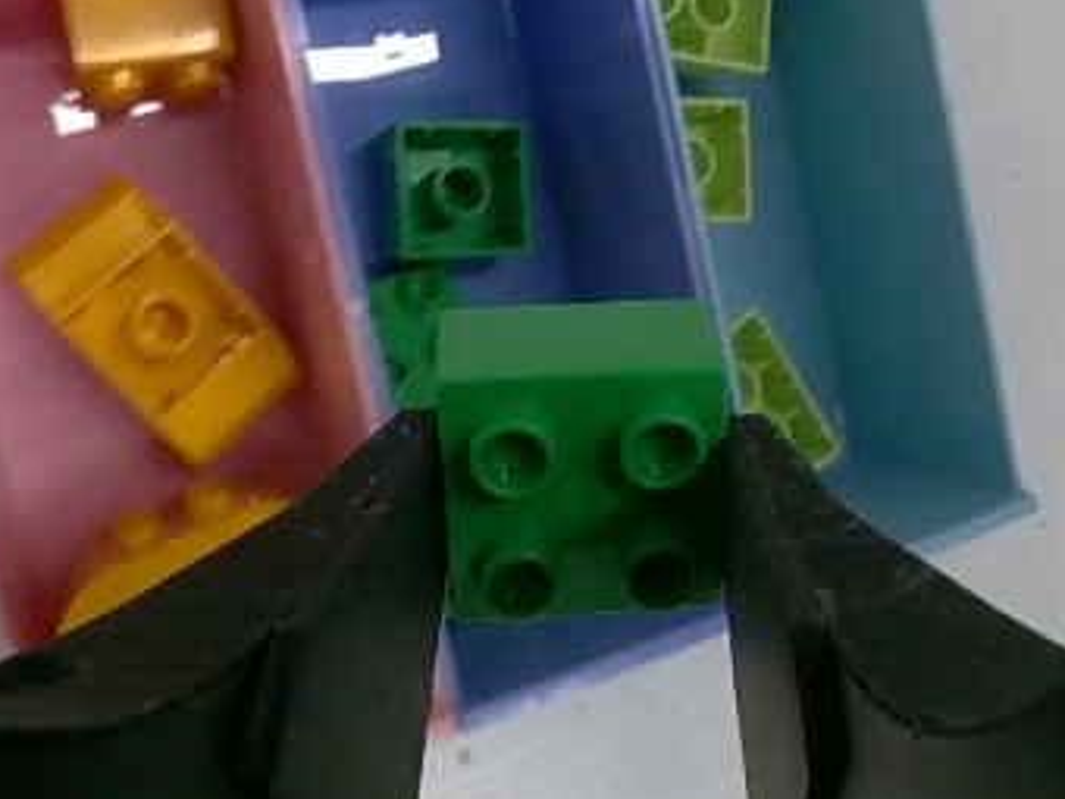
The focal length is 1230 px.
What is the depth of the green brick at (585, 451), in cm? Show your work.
Physical size ≈ 3.6 cm
Endpoints: (581, 304), (590, 611)
Size in the image = √((590 - 581)² + (611 - 304)²) = 307 px
Depth = focal length × physical size / size in the image = 1230 × 3.6 / 307 = 14.4 cm
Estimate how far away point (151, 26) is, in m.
0.251
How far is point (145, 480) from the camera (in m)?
0.281
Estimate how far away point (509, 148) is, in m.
0.299
